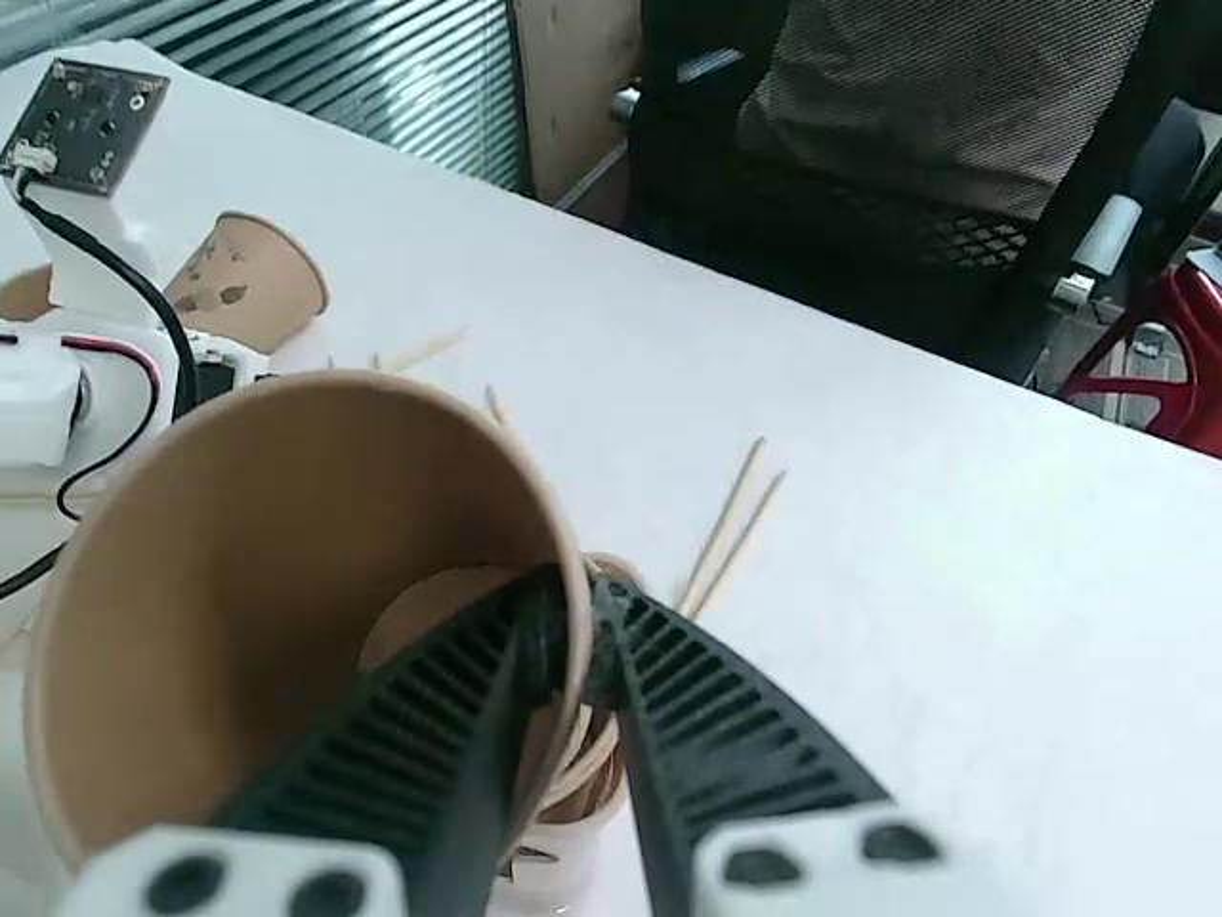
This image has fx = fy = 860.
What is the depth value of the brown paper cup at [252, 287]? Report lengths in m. 0.447 m
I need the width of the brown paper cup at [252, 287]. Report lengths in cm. 6.9 cm
